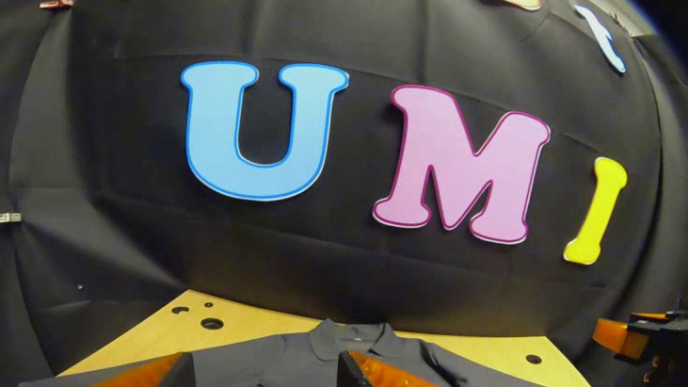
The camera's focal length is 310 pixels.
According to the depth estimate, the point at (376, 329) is 25.1 inches from the camera.
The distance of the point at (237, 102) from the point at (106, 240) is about 20.8 inches.
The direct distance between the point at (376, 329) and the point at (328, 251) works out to 9.5 inches.
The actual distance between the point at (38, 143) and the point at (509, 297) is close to 51.6 inches.
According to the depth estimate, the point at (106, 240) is 23.3 inches from the camera.
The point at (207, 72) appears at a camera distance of 21.6 inches.
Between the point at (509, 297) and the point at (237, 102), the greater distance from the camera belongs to the point at (509, 297).
